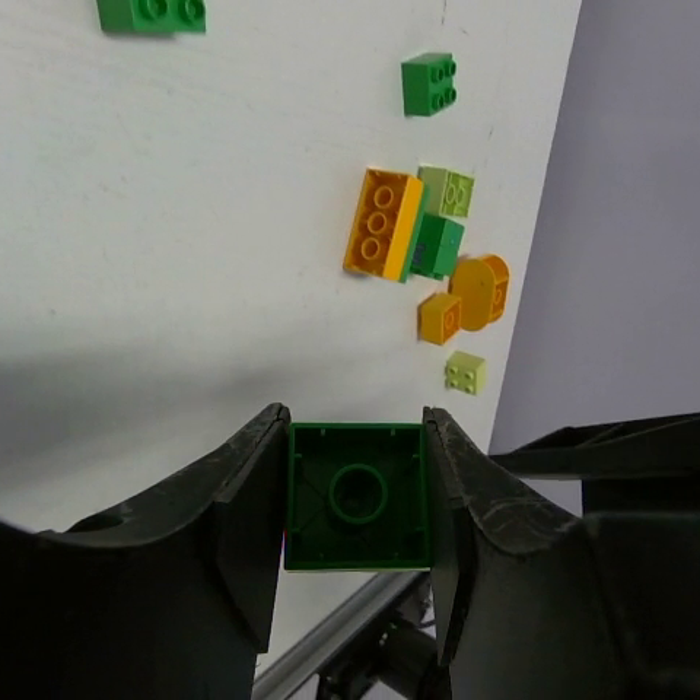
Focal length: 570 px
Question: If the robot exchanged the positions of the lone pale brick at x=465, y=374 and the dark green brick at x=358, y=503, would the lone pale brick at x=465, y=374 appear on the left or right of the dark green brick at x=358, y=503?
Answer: left

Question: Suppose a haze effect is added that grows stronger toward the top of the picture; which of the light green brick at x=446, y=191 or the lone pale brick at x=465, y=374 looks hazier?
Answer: the light green brick

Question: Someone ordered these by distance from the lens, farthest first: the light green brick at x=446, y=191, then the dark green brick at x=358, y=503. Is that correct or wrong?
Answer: correct

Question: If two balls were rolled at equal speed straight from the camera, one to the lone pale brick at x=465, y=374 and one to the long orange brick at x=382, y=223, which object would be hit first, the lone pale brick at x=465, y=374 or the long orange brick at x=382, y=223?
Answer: the long orange brick

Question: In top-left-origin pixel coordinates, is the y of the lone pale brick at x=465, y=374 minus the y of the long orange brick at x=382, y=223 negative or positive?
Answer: positive

